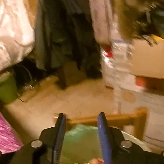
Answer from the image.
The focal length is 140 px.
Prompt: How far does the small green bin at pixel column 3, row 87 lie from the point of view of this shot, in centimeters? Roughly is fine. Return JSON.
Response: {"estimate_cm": 129}

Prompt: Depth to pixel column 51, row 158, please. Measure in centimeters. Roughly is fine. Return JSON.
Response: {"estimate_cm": 7}

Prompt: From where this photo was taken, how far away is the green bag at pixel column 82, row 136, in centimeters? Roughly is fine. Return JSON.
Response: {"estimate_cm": 31}

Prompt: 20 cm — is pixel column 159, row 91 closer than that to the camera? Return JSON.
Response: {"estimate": false}

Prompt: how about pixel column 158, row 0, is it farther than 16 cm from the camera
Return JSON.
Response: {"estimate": true}

